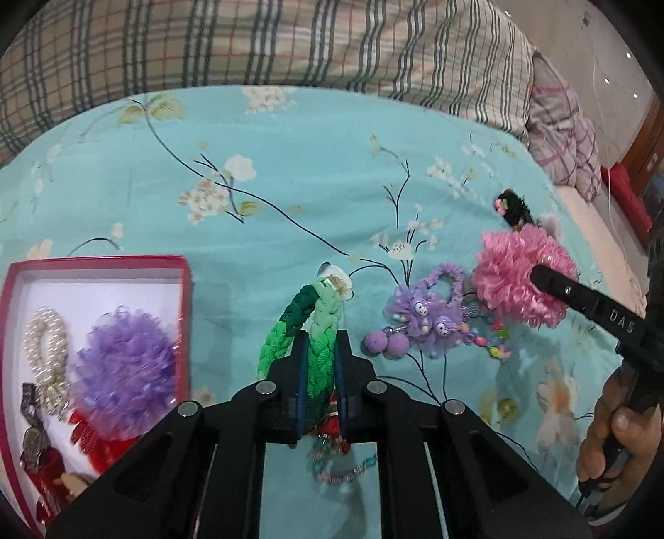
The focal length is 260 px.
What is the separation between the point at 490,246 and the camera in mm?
157

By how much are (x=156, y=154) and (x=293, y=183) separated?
136mm

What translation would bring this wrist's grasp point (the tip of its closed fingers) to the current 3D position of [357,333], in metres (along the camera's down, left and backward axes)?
(0.010, -0.028, -0.051)

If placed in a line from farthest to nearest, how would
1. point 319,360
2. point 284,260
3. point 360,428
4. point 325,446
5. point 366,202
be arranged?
point 366,202, point 284,260, point 325,446, point 319,360, point 360,428

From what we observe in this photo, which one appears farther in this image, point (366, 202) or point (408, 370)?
point (366, 202)

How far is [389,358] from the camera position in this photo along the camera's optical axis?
17.3 centimetres

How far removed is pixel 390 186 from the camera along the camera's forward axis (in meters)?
0.232

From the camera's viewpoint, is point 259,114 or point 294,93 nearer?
point 259,114

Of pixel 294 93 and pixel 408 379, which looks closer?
pixel 408 379

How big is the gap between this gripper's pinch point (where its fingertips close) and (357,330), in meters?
0.059

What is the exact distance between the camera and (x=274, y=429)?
64 millimetres

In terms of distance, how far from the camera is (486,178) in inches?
10.81

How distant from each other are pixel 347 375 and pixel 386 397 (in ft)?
0.057

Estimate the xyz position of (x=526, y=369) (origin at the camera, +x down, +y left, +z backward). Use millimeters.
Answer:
(91, -193, -167)

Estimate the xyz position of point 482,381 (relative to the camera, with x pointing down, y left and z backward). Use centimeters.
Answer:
(8.9, -13.2, -16.4)

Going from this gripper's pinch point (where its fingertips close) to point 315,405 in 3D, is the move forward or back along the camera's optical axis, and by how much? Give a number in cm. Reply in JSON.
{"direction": "back", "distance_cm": 3.1}

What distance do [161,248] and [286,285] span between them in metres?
0.105

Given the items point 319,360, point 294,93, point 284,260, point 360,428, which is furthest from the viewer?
point 294,93

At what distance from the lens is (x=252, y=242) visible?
19.8 centimetres

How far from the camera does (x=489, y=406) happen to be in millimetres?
153

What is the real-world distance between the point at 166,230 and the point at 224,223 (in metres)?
0.050

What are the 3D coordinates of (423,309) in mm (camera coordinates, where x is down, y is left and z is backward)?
(27, -74, -172)

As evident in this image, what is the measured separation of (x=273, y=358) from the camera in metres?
0.112

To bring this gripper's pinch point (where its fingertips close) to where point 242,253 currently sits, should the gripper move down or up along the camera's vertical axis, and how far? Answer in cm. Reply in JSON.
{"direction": "up", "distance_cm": 4.9}

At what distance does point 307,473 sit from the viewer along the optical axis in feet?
0.432

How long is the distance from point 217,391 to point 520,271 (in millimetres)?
226

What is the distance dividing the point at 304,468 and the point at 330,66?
1.402 ft
